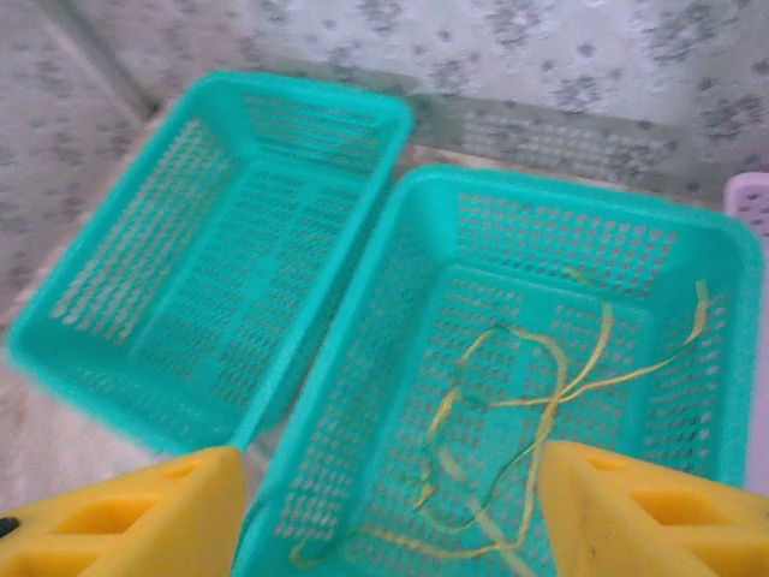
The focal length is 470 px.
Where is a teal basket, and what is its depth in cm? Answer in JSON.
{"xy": [177, 323], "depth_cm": 49.6}
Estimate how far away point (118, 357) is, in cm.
47.7
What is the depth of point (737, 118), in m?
0.36
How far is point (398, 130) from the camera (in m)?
0.41
